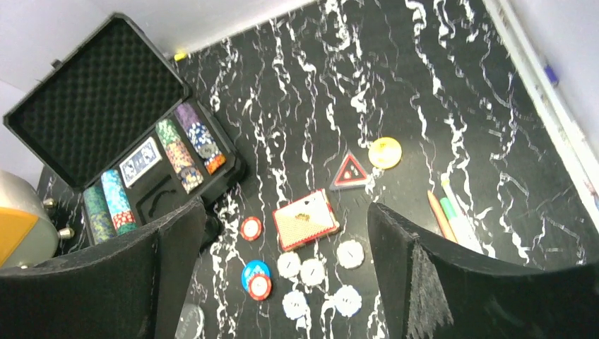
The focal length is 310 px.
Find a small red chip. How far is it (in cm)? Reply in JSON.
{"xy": [252, 225], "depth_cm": 52.0}
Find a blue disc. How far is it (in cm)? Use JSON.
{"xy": [256, 268], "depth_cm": 48.7}
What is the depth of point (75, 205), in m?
0.718
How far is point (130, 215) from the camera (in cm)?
56.1
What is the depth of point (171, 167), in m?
0.569
